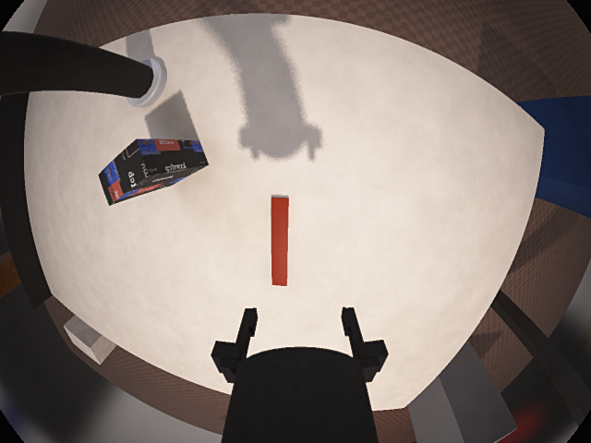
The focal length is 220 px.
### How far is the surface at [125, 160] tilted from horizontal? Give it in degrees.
0°

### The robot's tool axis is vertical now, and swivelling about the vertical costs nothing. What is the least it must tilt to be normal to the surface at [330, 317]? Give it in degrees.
0°

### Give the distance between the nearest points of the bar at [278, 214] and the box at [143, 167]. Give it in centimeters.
10.8 cm

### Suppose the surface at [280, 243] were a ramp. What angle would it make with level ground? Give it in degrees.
0°

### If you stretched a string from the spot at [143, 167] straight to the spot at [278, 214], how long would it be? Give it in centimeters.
19.2 cm

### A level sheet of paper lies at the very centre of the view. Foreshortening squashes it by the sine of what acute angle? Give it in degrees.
72°

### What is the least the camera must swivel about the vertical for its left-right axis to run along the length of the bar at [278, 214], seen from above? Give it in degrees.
88°

